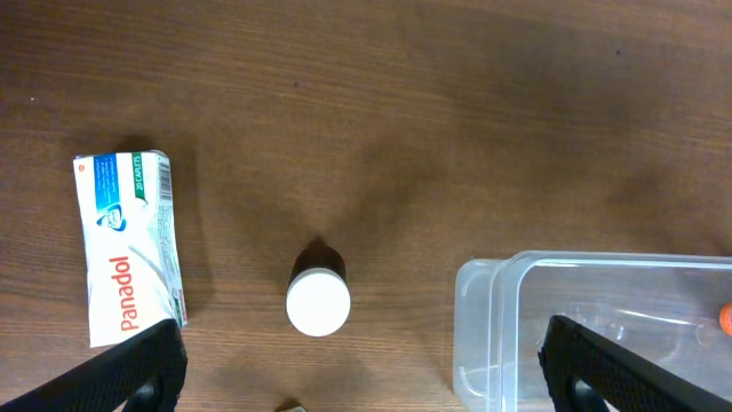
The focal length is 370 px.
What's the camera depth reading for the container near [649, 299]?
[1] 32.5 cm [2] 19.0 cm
[1]
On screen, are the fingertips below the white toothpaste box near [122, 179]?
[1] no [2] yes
[2]
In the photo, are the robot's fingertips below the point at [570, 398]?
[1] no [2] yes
[1]
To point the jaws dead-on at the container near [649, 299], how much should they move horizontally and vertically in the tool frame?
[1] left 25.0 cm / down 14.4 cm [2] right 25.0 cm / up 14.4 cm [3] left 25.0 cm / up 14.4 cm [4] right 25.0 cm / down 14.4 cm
[4]
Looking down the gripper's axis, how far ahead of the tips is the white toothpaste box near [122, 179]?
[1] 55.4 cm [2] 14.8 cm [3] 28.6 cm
[2]
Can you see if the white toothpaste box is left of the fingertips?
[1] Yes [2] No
[1]
